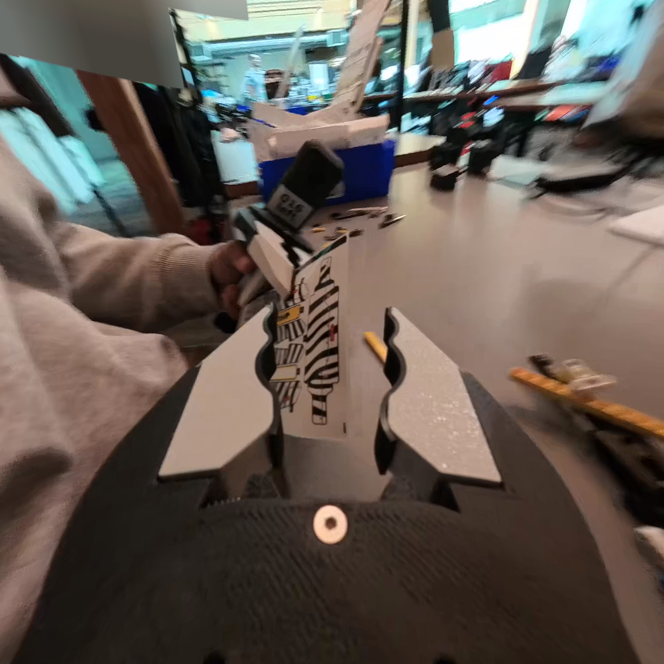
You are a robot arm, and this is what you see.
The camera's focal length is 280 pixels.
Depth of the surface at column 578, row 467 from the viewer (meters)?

about 0.172 m

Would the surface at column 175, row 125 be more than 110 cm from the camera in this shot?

no

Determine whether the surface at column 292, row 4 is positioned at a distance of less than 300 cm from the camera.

no

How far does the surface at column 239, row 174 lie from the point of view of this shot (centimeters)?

about 82.0 cm

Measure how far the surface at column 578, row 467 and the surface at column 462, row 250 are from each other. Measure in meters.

about 0.305 m

